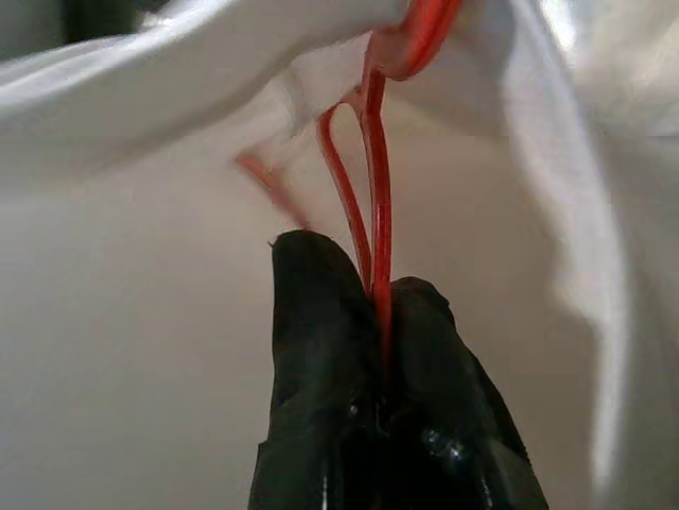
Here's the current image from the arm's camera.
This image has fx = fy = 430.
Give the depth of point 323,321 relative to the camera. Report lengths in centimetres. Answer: Maybe 7 centimetres.
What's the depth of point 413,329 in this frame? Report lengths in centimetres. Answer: Close to 7 centimetres.
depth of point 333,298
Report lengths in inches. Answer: It's about 3 inches away.
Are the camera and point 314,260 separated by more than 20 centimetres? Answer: no
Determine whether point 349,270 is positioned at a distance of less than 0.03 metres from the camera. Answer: no
